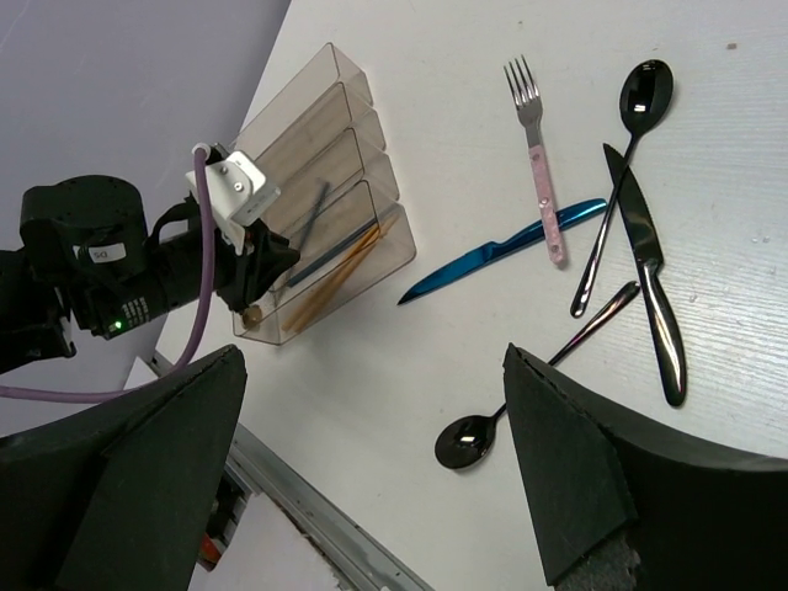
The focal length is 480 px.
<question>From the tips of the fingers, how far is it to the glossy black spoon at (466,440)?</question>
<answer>Around 26.7 centimetres.</answer>
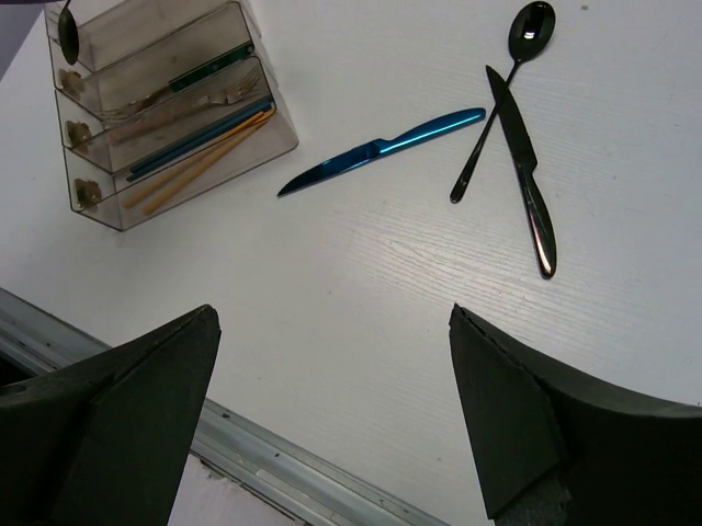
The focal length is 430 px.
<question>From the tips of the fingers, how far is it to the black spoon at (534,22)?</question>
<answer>Around 39.2 centimetres.</answer>
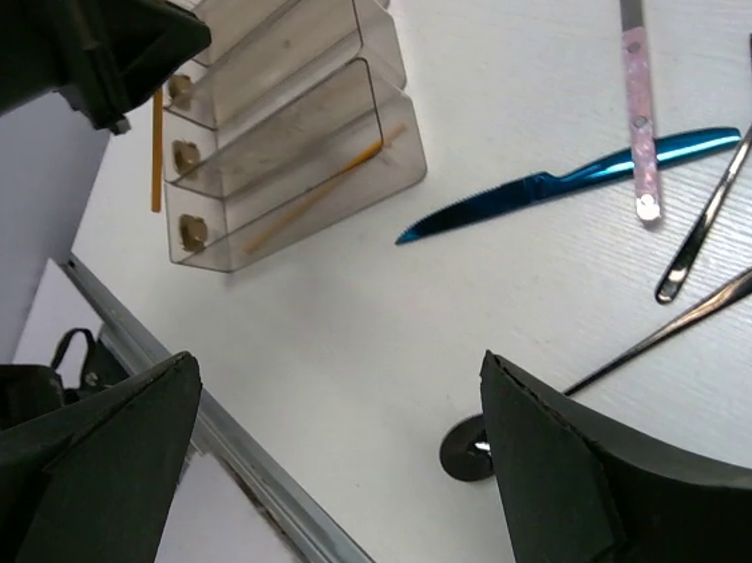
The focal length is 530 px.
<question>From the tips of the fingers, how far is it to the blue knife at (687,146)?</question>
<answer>Around 25.5 centimetres.</answer>
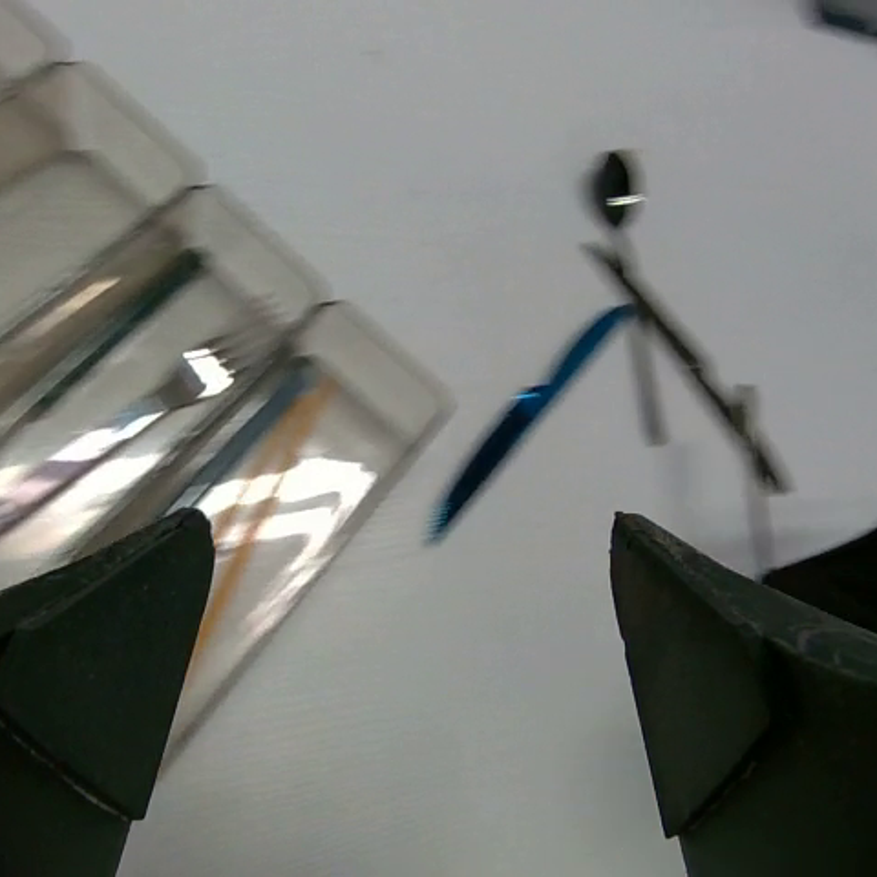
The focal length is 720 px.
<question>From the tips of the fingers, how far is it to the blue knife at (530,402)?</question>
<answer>Around 29.4 centimetres.</answer>
